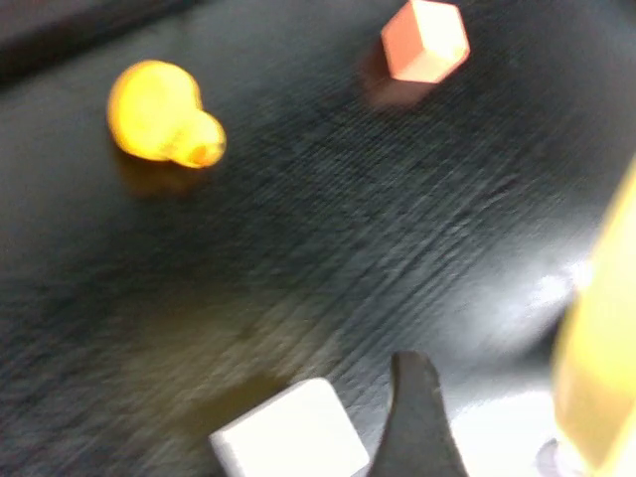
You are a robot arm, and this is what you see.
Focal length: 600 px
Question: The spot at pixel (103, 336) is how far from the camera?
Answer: 297 millimeters

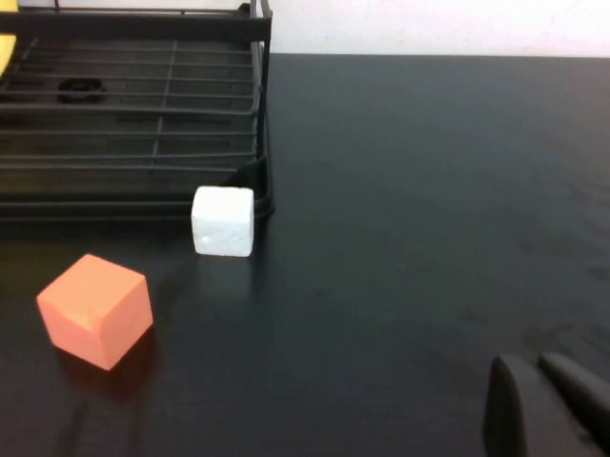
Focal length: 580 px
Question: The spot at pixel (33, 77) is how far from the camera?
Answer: 496 millimeters

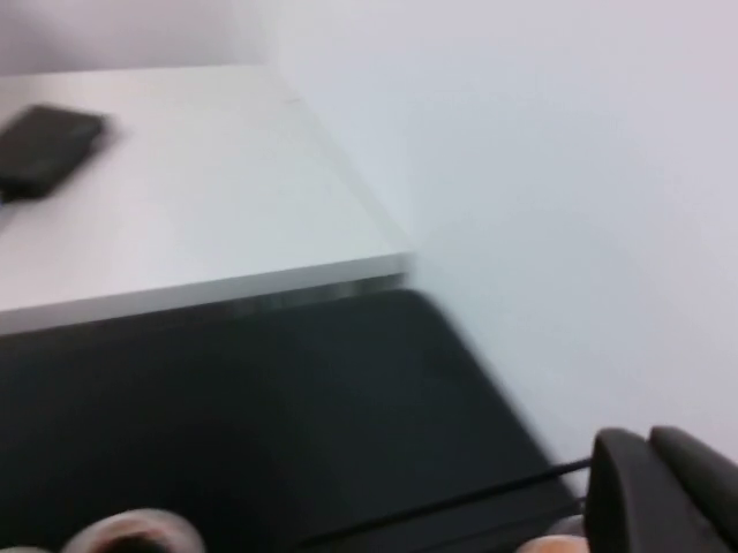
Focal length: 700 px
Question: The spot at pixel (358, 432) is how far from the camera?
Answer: 620 millimeters

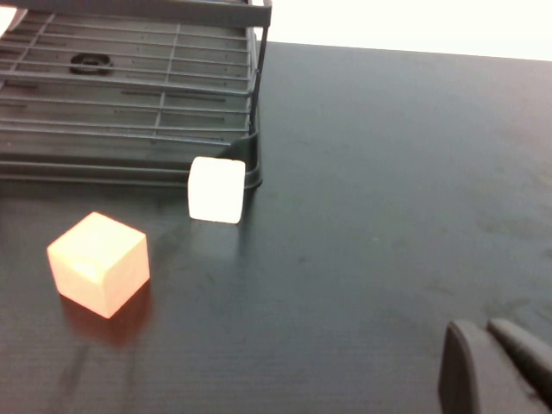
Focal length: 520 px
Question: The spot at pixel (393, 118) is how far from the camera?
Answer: 488 millimeters

